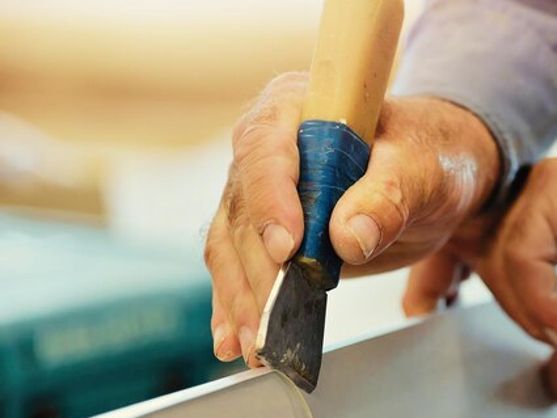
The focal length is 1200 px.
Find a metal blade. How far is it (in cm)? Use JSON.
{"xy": [294, 326], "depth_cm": 49.6}
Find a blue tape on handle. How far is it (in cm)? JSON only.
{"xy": [325, 189], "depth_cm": 51.9}
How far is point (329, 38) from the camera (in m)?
0.544
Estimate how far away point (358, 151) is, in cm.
53.9
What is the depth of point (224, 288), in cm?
55.3
